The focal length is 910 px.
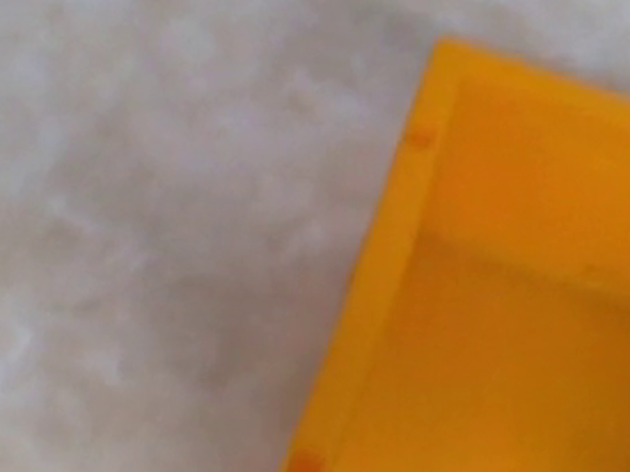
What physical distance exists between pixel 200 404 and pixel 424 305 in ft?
0.255

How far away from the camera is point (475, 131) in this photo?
257 mm

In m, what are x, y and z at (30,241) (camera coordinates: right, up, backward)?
(-0.092, -0.002, -0.284)

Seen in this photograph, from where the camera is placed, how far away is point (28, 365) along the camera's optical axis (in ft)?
0.862

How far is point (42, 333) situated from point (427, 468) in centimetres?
12.1

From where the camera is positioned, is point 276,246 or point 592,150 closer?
point 592,150

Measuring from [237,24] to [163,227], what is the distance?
0.309 feet

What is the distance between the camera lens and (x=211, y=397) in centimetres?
26.6

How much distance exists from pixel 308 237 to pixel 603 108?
10.1cm

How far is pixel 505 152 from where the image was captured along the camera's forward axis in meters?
0.261

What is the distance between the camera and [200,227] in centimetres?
29.5

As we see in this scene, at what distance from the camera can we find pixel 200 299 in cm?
28.2

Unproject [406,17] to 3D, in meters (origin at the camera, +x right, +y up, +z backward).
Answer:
(0.035, 0.085, -0.354)

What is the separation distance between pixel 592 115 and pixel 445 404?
0.308 feet

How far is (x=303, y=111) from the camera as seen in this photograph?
0.325 meters

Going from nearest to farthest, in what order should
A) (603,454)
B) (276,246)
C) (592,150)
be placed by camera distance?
(592,150) → (603,454) → (276,246)

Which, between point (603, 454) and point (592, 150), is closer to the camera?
point (592, 150)

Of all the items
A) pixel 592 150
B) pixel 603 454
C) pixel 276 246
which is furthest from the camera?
pixel 276 246

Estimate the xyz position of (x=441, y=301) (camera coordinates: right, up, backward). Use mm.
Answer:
(39, -21, -291)

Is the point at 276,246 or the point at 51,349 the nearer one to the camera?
the point at 51,349

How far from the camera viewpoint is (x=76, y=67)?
32.2cm

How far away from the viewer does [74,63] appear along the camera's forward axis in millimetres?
322

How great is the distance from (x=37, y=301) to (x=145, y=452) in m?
0.059
